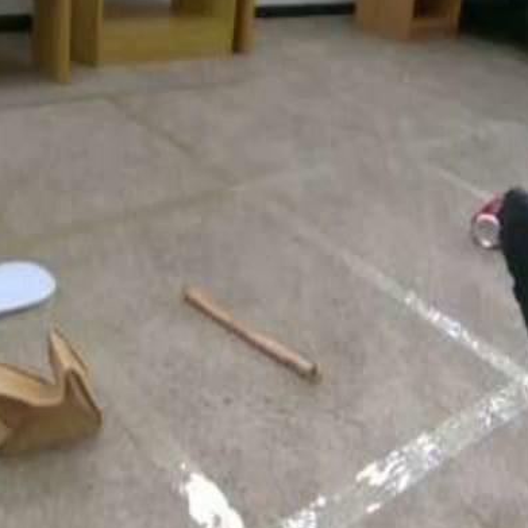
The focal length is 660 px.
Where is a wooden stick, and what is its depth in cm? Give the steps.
Pixel: (197, 300)
Endpoints: (184, 292), (319, 377)
Apparent size = √((319 - 184)² + (377 - 292)²) = 160 px
True size ≈ 23.7 cm
Depth = focal length × true size / apparent size = 660 × 23.7 / 160 = 97.8 cm
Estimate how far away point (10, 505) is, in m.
0.701
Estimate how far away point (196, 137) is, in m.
1.677
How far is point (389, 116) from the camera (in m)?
1.956
